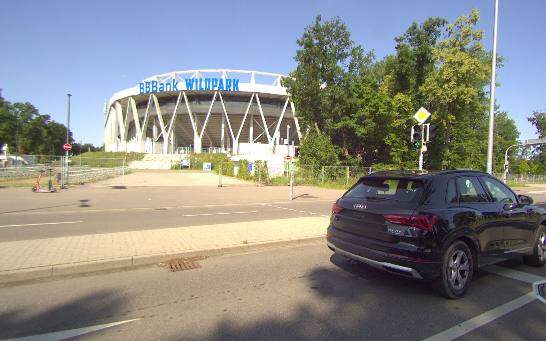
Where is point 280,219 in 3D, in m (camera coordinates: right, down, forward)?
(0.17, 1.30, 8.11)

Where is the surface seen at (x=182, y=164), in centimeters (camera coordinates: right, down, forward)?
(-2070, -167, 6238)

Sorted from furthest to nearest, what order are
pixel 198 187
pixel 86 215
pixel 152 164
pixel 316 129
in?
pixel 152 164 → pixel 316 129 → pixel 198 187 → pixel 86 215

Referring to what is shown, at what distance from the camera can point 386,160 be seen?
38676mm

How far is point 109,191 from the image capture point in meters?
16.2

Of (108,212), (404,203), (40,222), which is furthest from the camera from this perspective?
(108,212)

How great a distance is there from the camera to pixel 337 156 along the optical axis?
109 feet

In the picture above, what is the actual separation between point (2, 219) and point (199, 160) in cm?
5709

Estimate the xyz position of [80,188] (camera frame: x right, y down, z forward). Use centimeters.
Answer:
(-1209, 93, 1736)

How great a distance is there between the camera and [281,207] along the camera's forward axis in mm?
12350

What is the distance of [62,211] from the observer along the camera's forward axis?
10.3m

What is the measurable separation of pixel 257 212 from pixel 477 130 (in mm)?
52998

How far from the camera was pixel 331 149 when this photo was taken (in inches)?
1169

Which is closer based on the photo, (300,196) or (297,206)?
(297,206)

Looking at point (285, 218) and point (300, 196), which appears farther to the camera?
point (300, 196)

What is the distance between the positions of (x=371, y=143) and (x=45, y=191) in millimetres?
35127

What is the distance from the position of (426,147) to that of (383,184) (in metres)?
42.9

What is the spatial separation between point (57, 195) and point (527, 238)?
1773 centimetres

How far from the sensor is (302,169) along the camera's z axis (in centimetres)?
3019

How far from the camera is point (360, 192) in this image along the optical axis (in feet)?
13.4

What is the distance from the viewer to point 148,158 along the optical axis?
224 ft

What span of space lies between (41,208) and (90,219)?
3952mm

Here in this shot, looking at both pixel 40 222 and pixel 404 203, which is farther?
pixel 40 222
